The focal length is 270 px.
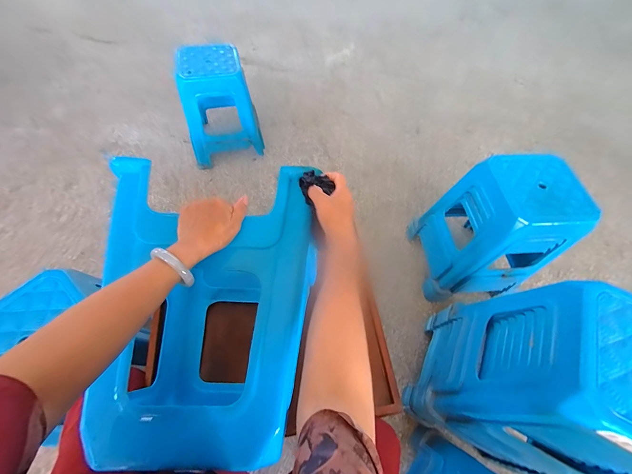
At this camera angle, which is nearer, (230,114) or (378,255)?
(378,255)

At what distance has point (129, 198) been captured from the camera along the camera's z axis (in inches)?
18.16

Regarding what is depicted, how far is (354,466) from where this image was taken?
234 millimetres

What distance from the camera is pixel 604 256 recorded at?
1.414m

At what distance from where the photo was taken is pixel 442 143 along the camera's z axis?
177.6 centimetres

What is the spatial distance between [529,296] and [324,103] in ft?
5.358

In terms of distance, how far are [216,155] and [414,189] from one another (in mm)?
1110

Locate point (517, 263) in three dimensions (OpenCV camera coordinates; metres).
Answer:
(0.744, 0.099, 1.003)

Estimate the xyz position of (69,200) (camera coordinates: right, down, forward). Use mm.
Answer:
(-1250, -184, 1377)

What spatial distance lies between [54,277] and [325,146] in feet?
4.501

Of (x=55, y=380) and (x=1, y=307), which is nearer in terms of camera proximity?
(x=55, y=380)

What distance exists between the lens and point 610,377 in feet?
1.466

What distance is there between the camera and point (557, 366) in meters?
0.499

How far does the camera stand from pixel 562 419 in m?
0.464

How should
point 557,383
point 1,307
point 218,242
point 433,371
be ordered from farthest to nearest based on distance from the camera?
point 433,371, point 1,307, point 557,383, point 218,242

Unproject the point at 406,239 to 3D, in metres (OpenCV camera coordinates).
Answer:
(0.445, 0.011, 1.342)

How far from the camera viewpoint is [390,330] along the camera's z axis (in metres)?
1.104

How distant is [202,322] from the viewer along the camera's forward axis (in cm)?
69.2

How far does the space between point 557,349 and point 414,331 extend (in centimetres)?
62.1

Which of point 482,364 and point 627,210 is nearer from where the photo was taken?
point 482,364

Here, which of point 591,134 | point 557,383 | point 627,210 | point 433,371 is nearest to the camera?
point 557,383

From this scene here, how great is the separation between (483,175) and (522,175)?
108 mm

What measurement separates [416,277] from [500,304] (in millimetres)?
496
